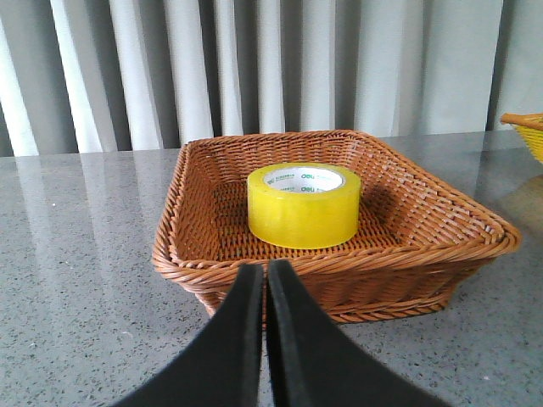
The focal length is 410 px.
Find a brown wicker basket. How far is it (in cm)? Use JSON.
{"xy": [425, 236], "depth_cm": 35.6}
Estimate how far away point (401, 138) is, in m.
0.787
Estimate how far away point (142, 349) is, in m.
0.277
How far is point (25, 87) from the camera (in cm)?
69.4
